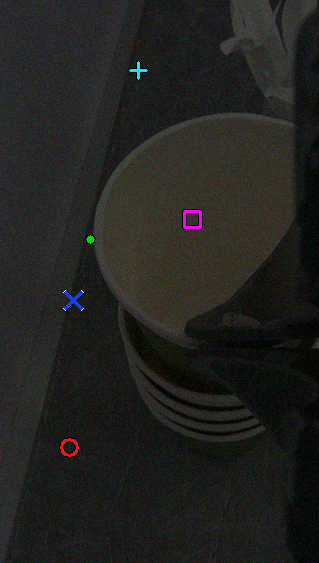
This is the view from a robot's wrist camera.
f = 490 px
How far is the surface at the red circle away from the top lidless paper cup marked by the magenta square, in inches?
approx. 8.6 in
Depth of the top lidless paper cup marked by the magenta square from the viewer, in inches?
approx. 8.1 in
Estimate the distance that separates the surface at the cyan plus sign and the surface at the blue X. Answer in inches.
approx. 11.1 in
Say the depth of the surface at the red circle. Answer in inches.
approx. 13.6 in
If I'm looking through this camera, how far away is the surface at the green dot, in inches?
approx. 17.6 in
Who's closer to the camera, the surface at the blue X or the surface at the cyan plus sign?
the surface at the blue X
